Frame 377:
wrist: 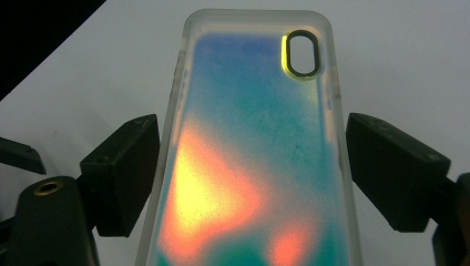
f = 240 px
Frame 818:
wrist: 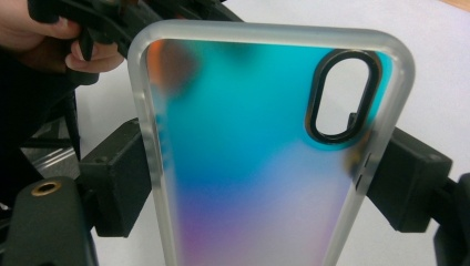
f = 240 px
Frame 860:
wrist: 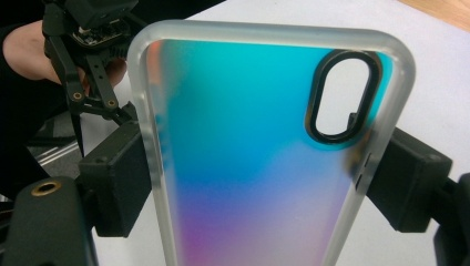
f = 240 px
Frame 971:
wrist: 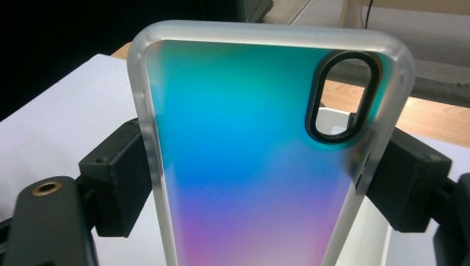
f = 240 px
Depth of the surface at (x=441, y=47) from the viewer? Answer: ~59.7 in.
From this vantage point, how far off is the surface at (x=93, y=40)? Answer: ~47.4 in.
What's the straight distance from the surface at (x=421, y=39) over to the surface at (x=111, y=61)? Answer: ~74.8 in.
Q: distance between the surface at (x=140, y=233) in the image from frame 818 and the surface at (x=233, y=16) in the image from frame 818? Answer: ~7.8 in.
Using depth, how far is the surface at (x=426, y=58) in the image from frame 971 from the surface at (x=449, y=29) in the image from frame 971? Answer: ~15.3 in.
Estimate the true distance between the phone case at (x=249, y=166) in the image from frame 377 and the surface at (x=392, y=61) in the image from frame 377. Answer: ~7.5 in.
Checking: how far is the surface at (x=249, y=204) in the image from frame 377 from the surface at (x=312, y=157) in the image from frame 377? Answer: ~1.1 in.
